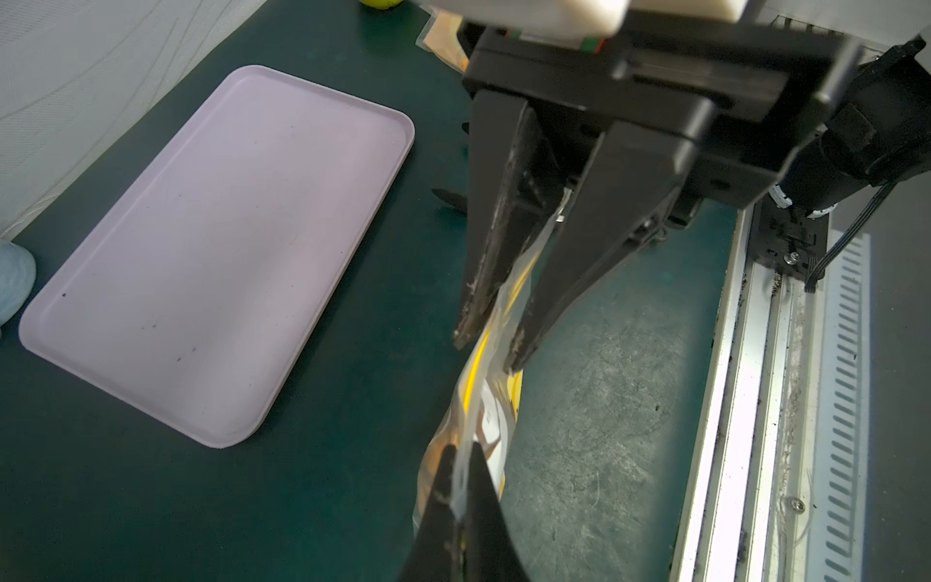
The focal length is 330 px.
1. Need the lilac tray @ (179, 308)'s length. Answer in centimetres. No need to be exact.
39
2. The lilac tray @ (179, 308) is how far from the camera in centimetres? No need to be exact.
33
